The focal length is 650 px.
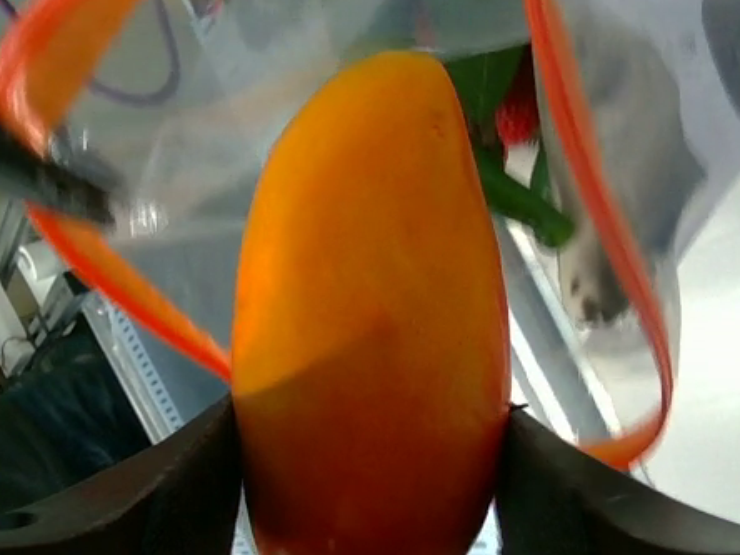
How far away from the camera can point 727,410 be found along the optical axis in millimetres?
280

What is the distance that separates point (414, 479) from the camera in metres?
0.114

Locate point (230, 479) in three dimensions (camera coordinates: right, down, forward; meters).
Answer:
(-0.026, 0.037, 0.119)

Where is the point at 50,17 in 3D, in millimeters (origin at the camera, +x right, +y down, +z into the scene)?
(-51, -41, 103)

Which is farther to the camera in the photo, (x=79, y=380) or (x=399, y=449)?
(x=79, y=380)

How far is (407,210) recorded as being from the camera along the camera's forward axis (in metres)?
0.119

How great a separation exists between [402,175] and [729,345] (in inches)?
8.48

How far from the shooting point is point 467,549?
0.128 metres

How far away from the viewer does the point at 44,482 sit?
2.899 ft

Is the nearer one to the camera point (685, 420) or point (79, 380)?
point (685, 420)

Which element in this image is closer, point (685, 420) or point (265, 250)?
point (265, 250)

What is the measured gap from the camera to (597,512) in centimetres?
7.7

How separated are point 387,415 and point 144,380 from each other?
2.090 feet

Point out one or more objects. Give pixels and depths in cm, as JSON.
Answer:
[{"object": "yellow-orange fruit", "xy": [372, 325], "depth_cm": 11.5}]

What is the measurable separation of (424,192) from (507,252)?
0.220 m

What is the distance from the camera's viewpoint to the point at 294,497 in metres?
0.119

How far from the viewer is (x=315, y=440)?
0.116 meters
